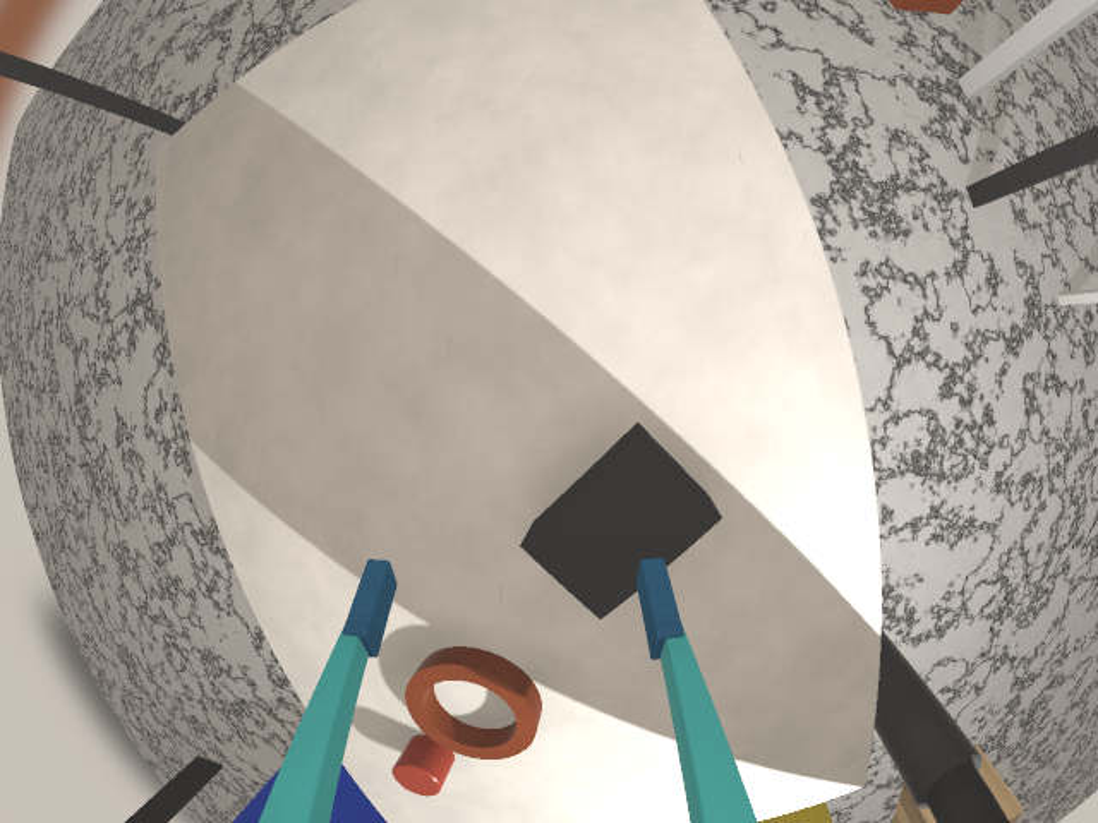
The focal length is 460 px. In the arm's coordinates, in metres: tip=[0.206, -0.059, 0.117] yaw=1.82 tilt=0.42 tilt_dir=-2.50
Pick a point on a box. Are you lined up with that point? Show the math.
Box: pixel (620, 522)
Where the gripper would land: (573, 456)
Offset right in the image ~ 0.029 m
Offset up in the image ~ -0.026 m
Image right, in the arm's axes = (cos(yaw), sin(yaw)) = (cos(1.82), sin(1.82)) = (-0.247, 0.969)
Image up, in the arm's axes = (-sin(yaw), cos(yaw)) = (-0.969, -0.247)
Move = offset right * image right + offset up * image up = 0.029 * (-0.247, 0.969) + (-0.026) * (-0.969, -0.247) = (0.018, 0.035) m
New position = tip + move = (0.206, -0.059) + (0.018, 0.035) = (0.224, -0.024) m
Distance to move = sqrt(0.018**2 + 0.035**2) = 0.039 m
Lined up (within 0.02 m)? 0.039 >= 0.02, so no
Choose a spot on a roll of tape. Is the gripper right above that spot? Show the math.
Roll of tape: pixel (489, 676)
Where the gripper would land: (573, 456)
Offset right in the image ~ -0.057 m
Offset up in the image ~ -0.159 m
Image right, in the arm's axes = (cos(yaw), sin(yaw)) = (cos(1.82), sin(1.82)) = (-0.247, 0.969)
Image up, in the arm's axes = (-sin(yaw), cos(yaw)) = (-0.969, -0.247)
Move = offset right * image right + offset up * image up = -0.057 * (-0.247, 0.969) + (-0.159) * (-0.969, -0.247) = (0.168, -0.016) m
New position = tip + move = (0.206, -0.059) + (0.168, -0.016) = (0.374, -0.075) m
Distance to move = sqrt(0.168**2 + (-0.016)**2) = 0.169 m
Lined up (within 0.02 m)? 0.169 >= 0.02, so no
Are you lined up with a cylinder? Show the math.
Cylinder: pixel (422, 765)
Where the gripper would land: (573, 456)
Offset right in the image ~ -0.122 m
Offset up in the image ~ -0.267 m
Image right, in the arm's axes = (cos(yaw), sin(yaw)) = (cos(1.82), sin(1.82)) = (-0.247, 0.969)
Image up, in the arm's axes = (-sin(yaw), cos(yaw)) = (-0.969, -0.247)
Move = offset right * image right + offset up * image up = -0.122 * (-0.247, 0.969) + (-0.267) * (-0.969, -0.247) = (0.289, -0.052) m
New position = tip + move = (0.206, -0.059) + (0.289, -0.052) = (0.495, -0.111) m
Distance to move = sqrt(0.289**2 + (-0.052)**2) = 0.294 m
Lined up (within 0.02 m)? 0.294 >= 0.02, so no
